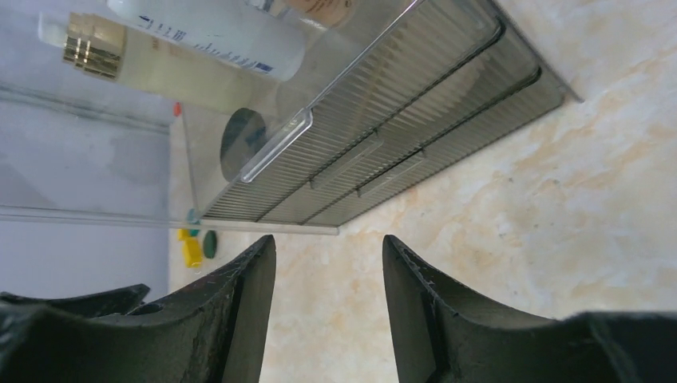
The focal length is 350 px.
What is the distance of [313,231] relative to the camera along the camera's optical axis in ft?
1.203

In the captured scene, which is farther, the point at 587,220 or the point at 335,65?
the point at 587,220

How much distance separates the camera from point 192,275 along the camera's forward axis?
0.674 m

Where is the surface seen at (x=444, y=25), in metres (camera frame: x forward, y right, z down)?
(0.153, 0.047, -0.075)

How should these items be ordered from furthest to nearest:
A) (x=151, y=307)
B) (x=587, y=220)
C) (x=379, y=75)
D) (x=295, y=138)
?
1. (x=587, y=220)
2. (x=295, y=138)
3. (x=379, y=75)
4. (x=151, y=307)

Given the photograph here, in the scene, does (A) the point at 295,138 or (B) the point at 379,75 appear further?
(A) the point at 295,138

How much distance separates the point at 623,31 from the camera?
0.215 metres

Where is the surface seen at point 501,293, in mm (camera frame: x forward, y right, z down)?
(250, 119, 72)

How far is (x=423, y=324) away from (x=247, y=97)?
262 mm

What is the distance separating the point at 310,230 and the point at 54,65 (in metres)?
0.716

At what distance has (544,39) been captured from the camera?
9.78 inches

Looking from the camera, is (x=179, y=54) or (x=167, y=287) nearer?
(x=179, y=54)

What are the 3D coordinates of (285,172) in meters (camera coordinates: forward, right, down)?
(0.240, -0.037, -0.015)

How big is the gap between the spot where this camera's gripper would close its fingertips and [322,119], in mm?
82

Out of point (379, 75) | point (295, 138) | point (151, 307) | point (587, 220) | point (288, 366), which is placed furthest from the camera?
point (288, 366)

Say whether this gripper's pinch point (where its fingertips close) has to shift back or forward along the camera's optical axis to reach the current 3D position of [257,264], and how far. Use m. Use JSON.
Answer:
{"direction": "back", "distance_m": 0.040}

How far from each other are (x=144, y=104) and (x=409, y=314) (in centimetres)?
94.8

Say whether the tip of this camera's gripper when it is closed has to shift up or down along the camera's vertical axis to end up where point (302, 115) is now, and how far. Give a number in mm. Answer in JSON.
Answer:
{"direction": "up", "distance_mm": 63}

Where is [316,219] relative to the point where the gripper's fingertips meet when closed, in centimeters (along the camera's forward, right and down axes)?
(19.3, -1.8, 0.5)

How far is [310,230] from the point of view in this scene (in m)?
0.364

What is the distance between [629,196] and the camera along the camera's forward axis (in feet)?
0.666

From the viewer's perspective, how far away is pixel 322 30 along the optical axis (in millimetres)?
257

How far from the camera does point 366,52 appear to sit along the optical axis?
0.161 metres

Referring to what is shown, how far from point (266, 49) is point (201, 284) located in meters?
0.222

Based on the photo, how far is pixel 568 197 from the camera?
0.226 meters

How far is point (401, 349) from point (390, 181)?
18.9 cm

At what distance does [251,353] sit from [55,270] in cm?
81.9
